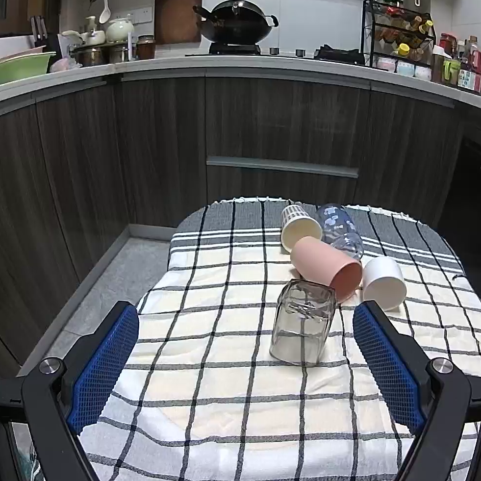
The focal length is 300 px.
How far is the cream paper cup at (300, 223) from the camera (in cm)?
52.9
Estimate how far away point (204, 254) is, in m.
0.520
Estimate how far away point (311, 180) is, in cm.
111.2
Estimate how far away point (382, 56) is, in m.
1.081
